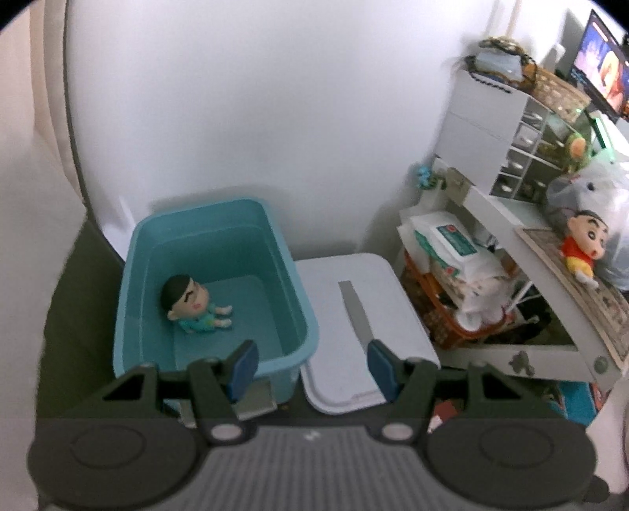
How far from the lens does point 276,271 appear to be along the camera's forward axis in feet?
1.217

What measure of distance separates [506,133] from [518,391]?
42.9 cm

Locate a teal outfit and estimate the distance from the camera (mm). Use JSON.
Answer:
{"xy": [196, 324], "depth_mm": 395}

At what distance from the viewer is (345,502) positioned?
3.6 centimetres

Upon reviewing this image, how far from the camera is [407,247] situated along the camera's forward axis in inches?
20.31

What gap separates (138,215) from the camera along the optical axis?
430 millimetres

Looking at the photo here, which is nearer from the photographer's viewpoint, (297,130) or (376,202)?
(297,130)

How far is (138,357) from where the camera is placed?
0.258m

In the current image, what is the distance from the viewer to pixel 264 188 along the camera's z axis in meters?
0.471

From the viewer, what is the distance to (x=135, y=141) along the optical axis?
0.342 m

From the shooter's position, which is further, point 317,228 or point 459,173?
point 317,228

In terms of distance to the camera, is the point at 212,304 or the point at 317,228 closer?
the point at 212,304

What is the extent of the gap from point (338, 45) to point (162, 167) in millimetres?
326

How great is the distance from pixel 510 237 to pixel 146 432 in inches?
17.64

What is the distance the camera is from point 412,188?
0.550 m

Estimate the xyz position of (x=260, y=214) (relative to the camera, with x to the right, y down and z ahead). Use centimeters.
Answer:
(-7.5, -9.0, 41.0)

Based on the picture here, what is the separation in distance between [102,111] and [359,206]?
48.9 cm

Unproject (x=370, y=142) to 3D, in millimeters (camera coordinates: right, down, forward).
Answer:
(101, -233, 456)
